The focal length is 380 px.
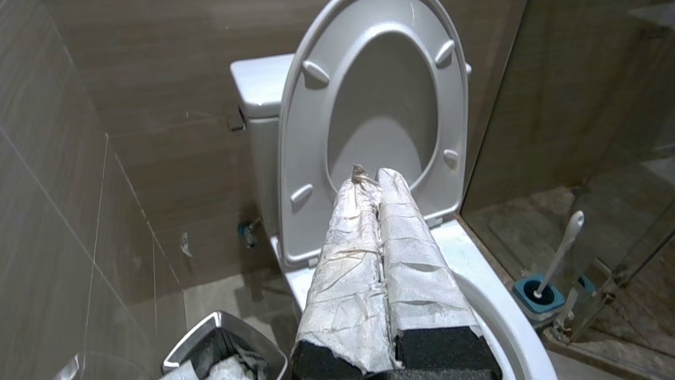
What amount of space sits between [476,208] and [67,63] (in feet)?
4.25

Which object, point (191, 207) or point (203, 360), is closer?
point (203, 360)

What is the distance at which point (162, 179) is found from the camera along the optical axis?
940mm

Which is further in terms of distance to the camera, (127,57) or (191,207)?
(191,207)

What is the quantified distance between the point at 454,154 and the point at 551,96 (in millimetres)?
650

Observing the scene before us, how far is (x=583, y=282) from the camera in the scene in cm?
95.1

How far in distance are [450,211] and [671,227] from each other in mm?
416

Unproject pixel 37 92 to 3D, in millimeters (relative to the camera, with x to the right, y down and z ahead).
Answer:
(-413, -135, 524)

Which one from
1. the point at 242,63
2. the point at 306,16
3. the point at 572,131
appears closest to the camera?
the point at 242,63

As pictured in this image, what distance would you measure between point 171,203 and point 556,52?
1138 mm

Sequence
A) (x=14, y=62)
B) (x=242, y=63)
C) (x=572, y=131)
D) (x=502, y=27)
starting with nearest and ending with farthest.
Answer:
(x=14, y=62)
(x=242, y=63)
(x=502, y=27)
(x=572, y=131)

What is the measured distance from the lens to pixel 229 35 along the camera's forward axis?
0.78 metres

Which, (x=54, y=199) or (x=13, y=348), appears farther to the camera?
(x=54, y=199)

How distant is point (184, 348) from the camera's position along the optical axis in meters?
0.77

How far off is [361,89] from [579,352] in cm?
97.8

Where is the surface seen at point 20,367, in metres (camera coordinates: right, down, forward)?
(-0.289, 0.162, 0.336)

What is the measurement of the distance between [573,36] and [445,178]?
653mm

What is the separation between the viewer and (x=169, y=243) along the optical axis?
3.555ft

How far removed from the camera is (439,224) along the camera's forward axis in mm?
854

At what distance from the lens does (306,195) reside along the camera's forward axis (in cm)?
67.3

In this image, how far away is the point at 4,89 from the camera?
0.44 meters

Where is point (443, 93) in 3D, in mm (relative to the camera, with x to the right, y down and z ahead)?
(181, -165, 665)

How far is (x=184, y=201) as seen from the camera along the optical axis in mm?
1005
